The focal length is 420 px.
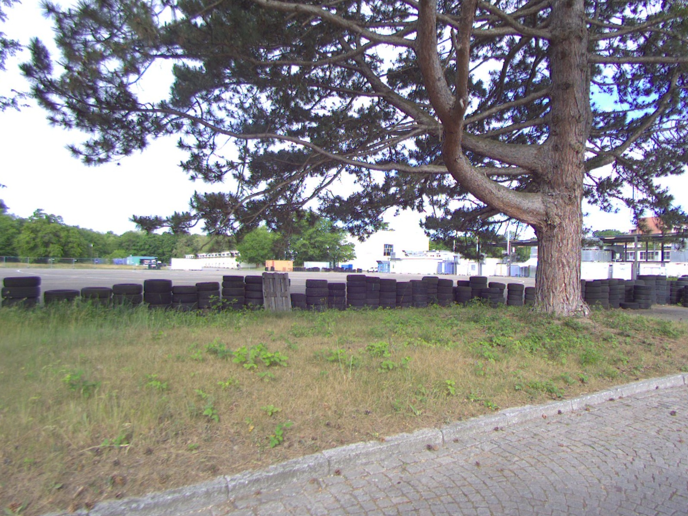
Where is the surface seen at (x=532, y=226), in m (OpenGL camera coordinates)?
(4.32, 0.69, -9.62)

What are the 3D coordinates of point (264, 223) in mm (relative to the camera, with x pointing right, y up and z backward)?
(-2242, 929, -12050)

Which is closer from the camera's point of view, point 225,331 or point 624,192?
point 225,331

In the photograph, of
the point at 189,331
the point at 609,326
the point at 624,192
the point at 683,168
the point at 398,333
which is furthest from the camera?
the point at 624,192

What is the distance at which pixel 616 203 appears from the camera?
48.8 feet

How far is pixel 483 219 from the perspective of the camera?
44.7 ft

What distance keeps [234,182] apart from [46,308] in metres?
4.47

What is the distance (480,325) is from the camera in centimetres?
848

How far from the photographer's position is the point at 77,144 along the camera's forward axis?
7378 millimetres

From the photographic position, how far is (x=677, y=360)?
639cm

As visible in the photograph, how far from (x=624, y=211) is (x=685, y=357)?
7114 mm

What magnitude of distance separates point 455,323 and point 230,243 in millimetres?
5164

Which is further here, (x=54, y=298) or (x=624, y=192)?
(x=624, y=192)

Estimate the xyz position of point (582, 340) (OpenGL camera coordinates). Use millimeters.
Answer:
(3490, -1165, -6127)

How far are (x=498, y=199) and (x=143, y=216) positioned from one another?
7359 millimetres

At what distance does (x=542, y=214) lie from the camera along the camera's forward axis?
9.37 meters

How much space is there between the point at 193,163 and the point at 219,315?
306cm

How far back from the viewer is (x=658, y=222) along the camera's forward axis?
12405 mm

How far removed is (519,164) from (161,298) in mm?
8955

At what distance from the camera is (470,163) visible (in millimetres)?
8296

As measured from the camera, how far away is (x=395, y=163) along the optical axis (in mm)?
9454

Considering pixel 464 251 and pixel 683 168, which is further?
pixel 464 251

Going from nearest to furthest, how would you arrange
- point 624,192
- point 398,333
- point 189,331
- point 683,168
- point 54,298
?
point 189,331 → point 398,333 → point 54,298 → point 683,168 → point 624,192
